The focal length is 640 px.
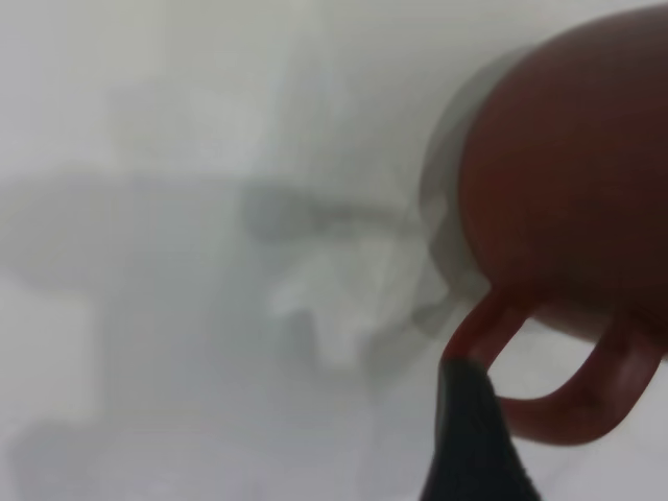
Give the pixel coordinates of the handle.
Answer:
[568, 409]

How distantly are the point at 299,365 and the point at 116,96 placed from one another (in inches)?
3.91

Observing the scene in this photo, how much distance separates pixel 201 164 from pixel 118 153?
24 millimetres

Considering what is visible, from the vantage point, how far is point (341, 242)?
208 mm

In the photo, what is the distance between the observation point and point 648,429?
9.67 inches

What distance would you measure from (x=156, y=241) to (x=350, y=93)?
0.250 ft

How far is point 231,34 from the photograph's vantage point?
7.59 inches

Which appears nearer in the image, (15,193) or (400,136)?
(15,193)

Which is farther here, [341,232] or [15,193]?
[341,232]

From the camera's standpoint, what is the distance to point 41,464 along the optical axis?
192 mm

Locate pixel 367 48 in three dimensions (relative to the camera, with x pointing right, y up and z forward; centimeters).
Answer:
(0.8, 6.7, 20.4)

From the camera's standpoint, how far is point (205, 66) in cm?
19.2

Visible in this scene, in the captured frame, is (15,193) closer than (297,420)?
Yes

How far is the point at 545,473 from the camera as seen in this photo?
0.236 m

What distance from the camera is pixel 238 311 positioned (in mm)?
202

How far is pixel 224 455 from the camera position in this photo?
0.206m

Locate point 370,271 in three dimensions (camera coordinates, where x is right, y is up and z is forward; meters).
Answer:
(0.010, -0.005, 0.212)

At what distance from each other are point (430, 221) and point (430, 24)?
2.51 inches
